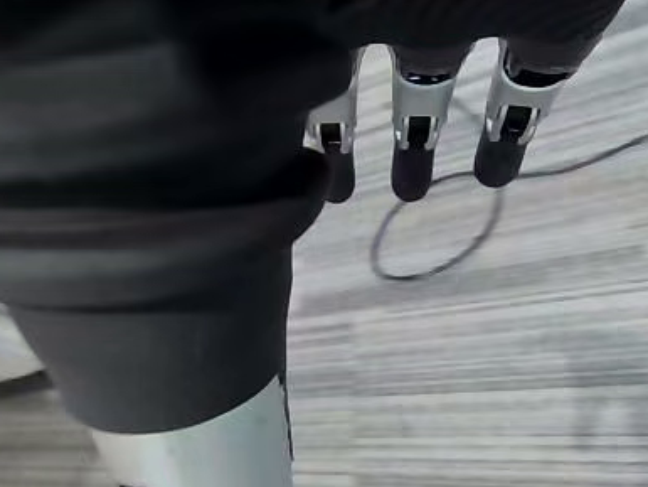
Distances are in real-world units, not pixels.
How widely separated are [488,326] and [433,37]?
1.805ft

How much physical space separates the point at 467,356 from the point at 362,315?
150mm

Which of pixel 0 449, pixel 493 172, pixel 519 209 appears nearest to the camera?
pixel 493 172

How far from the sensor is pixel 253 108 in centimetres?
4.7

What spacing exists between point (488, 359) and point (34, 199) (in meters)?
0.571

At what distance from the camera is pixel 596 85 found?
2.027 feet

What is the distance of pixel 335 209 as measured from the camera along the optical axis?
0.753 m

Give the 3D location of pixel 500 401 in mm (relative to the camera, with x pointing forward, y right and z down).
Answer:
(537, 193, 172)

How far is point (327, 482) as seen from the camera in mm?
602

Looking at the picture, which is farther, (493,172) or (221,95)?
(493,172)

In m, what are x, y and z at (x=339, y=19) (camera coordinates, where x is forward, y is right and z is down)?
(0.053, 0.002, -0.022)

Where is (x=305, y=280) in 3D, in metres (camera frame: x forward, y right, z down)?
(0.734, -0.026, 0.054)

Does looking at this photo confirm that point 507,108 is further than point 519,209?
No

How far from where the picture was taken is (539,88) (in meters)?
0.117

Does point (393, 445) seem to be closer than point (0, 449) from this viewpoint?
Yes

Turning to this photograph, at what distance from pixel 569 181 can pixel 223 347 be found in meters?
0.620

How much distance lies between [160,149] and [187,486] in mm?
40

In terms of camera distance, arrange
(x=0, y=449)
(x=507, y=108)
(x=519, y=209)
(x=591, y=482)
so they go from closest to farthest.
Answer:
1. (x=507, y=108)
2. (x=591, y=482)
3. (x=519, y=209)
4. (x=0, y=449)

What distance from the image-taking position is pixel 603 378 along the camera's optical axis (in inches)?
19.55

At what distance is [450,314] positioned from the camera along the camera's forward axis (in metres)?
0.602

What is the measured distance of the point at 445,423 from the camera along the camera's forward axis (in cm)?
55.9

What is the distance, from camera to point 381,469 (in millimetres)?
576

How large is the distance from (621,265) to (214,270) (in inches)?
22.87
